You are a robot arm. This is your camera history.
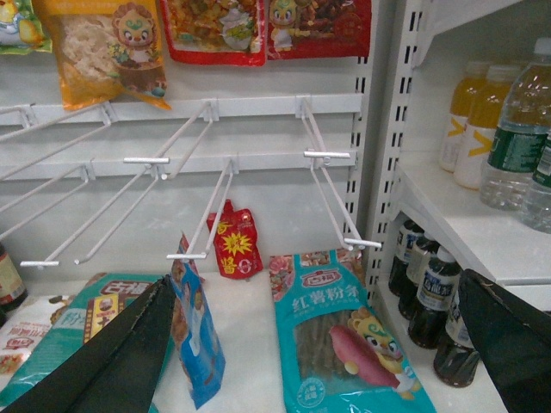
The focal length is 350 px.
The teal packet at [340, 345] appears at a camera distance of 21 in.
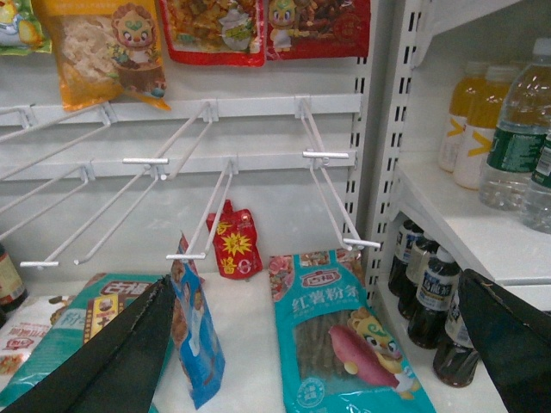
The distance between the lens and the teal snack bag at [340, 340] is 21 in.
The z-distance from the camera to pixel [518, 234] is 17 in.
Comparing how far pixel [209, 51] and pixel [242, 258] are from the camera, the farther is pixel [242, 258].
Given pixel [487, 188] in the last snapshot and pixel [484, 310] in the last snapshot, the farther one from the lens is pixel [487, 188] in the last snapshot.
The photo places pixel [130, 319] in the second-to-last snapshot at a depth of 3 in.
